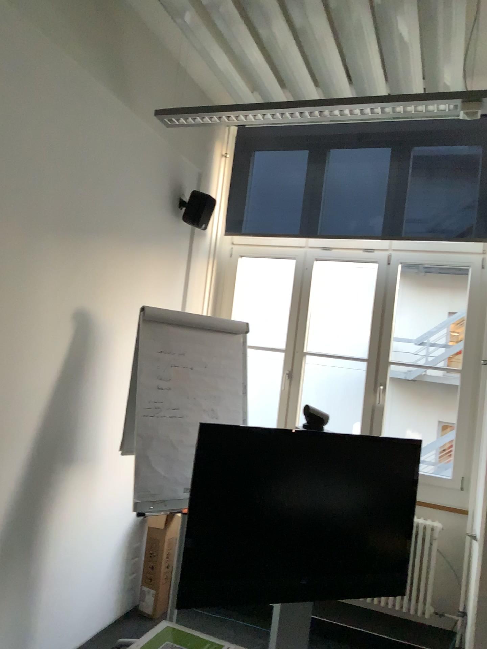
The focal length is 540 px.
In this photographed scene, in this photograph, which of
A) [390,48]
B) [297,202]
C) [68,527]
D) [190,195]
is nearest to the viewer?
[390,48]

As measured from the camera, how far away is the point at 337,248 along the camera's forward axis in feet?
13.3

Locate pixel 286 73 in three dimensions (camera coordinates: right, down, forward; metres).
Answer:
(0.26, -1.41, 3.13)

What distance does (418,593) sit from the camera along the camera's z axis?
3.48m

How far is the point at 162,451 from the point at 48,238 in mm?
1243

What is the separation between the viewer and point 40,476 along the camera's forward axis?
8.46 ft

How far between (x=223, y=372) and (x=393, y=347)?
4.49 feet

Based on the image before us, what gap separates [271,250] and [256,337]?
0.71m

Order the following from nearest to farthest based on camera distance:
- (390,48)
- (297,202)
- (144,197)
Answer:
(390,48) → (144,197) → (297,202)

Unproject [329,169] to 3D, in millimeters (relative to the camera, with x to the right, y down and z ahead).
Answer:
(671, -1137, 4152)

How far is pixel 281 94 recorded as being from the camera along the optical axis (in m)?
3.37

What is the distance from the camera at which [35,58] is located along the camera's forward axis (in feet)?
7.59

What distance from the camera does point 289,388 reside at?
418 centimetres

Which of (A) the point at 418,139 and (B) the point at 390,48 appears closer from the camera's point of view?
(B) the point at 390,48

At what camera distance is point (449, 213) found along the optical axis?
3635mm

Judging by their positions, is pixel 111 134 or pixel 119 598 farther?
pixel 119 598

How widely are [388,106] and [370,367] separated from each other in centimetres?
186

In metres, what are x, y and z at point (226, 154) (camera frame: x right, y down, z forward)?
(-0.13, -1.25, 4.14)

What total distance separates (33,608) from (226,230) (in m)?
2.83

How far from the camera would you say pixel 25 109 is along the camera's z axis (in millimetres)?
2293

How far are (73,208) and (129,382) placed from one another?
100 centimetres

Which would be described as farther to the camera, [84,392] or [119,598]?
[119,598]

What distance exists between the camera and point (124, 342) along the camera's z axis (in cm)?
316
